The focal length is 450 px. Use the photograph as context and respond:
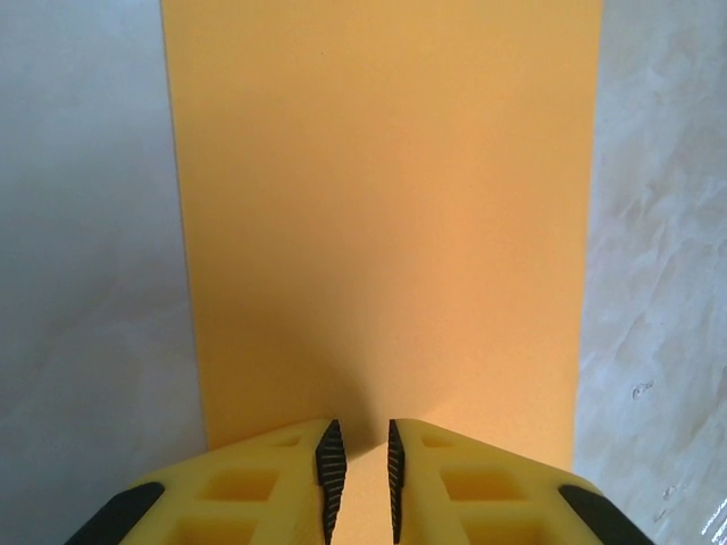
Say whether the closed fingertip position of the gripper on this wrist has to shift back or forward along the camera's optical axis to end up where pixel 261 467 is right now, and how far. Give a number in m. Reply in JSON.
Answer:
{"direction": "back", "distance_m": 0.024}

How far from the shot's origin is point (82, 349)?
0.216 feet

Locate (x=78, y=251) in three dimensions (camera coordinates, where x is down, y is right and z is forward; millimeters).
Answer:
(-4, -39, 63)

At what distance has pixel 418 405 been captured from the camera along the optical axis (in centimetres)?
10.3

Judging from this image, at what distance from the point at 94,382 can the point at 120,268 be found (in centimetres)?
1.8

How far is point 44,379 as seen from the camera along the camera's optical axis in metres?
0.064

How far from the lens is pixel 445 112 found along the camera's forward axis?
0.299 ft

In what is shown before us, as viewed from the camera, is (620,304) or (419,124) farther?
(620,304)

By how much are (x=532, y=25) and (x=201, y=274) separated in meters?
0.089

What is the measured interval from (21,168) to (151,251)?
0.019m

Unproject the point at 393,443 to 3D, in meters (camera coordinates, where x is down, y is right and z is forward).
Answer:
(0.031, 0.007, 0.084)

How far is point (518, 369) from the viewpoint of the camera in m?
0.119

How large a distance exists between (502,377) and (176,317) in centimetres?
8.3

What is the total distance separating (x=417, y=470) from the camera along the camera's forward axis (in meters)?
0.068

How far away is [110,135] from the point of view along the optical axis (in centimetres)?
6.2

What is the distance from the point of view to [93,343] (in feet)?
0.218

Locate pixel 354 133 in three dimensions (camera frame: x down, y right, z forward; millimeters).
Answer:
(-26, 0, 82)

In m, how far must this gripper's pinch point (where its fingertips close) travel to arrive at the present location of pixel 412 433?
0.017

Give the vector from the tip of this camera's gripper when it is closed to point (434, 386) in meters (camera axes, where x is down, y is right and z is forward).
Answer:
(-0.009, 0.017, 0.010)

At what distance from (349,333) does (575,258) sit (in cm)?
7.3

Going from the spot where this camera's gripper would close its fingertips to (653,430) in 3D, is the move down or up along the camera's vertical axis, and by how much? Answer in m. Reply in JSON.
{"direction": "down", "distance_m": 0.026}

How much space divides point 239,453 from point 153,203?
0.042 metres

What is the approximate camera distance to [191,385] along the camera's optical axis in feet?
0.247

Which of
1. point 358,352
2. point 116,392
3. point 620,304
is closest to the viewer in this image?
point 116,392

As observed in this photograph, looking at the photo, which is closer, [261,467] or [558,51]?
[261,467]

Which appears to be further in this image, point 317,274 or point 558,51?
point 558,51

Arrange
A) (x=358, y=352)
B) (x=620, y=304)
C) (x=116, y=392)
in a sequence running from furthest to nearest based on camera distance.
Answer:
1. (x=620, y=304)
2. (x=358, y=352)
3. (x=116, y=392)
